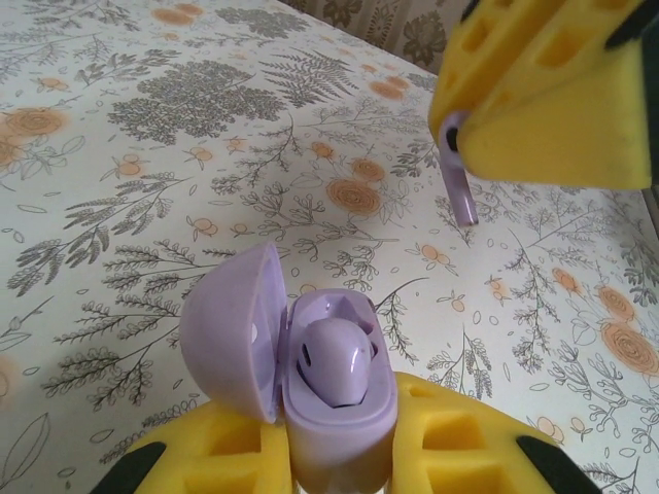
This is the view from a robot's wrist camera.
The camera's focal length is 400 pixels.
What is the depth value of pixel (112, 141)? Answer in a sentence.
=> Looking through the camera, pixel (112, 141) is about 0.248 m away.
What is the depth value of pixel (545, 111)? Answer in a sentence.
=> Looking through the camera, pixel (545, 111) is about 0.083 m away.
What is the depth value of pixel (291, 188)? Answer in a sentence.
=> Looking through the camera, pixel (291, 188) is about 0.266 m away.
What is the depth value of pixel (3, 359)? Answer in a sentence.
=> Looking through the camera, pixel (3, 359) is about 0.144 m away.
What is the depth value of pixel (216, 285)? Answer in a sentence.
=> Looking through the camera, pixel (216, 285) is about 0.070 m away.
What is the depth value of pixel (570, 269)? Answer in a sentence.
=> Looking through the camera, pixel (570, 269) is about 0.295 m away.
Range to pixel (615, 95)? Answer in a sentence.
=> Relative to the camera, pixel (615, 95) sits at a depth of 0.076 m.
